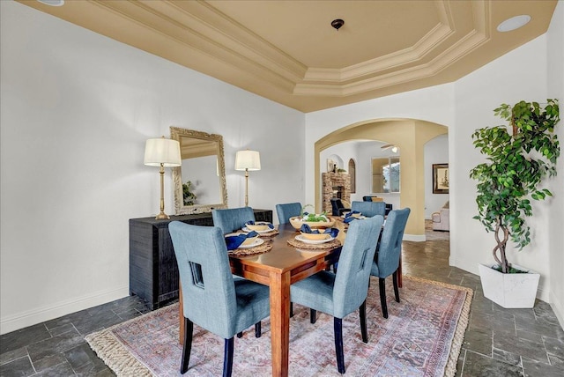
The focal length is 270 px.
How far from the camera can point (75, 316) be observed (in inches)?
96.7

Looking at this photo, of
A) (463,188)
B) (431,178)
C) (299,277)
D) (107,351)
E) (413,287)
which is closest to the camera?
(299,277)

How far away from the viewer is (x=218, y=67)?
3574mm

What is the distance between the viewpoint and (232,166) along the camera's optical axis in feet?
13.7

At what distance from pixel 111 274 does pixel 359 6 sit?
3705 mm

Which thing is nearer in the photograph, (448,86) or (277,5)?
(277,5)

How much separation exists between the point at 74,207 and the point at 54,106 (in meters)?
0.95

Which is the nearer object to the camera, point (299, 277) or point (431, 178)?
point (299, 277)

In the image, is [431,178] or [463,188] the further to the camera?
[431,178]

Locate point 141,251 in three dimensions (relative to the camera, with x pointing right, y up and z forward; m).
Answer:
(-1.43, -0.64, 2.74)

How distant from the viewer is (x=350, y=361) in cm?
180

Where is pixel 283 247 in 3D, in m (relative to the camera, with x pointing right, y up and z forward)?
(0.01, -0.42, 1.92)

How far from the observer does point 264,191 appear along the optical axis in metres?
4.73

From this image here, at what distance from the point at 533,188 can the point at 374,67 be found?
8.05 feet

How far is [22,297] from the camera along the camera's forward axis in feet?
7.46

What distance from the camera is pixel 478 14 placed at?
2.59m

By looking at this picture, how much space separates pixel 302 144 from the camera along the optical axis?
5664 millimetres

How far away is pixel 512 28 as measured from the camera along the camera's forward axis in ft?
8.91

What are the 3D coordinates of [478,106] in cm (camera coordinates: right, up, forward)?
(263, 110, 360)

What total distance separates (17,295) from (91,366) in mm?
1107

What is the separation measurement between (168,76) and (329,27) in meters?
2.00

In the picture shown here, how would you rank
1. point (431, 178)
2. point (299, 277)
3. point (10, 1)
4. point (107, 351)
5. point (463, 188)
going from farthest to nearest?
point (431, 178)
point (463, 188)
point (10, 1)
point (107, 351)
point (299, 277)

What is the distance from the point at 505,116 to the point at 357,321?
241 centimetres
